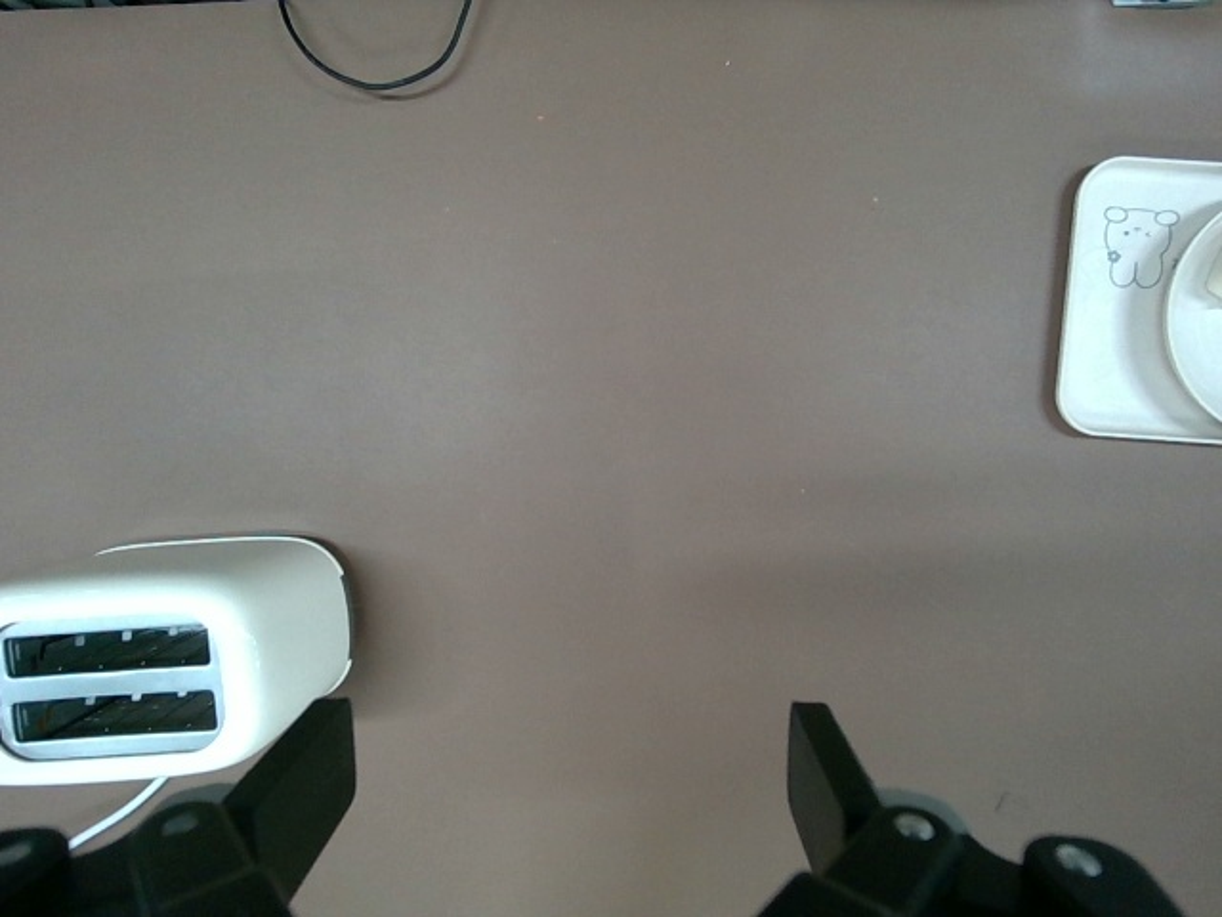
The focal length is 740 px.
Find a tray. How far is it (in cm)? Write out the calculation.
Pixel: (1138, 211)
Edge pixels: (1138, 159), (1138, 438)
Span in pixels = 438 − 159 = 279 px
True span ≈ 22.4 cm
Depth = focal length × true span / span in pixels = 740 × 22.4 / 279 = 59.4 cm
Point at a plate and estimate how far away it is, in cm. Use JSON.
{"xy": [1194, 310], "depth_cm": 59.7}
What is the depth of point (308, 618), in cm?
52.7
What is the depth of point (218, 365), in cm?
59.9
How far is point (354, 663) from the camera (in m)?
0.61
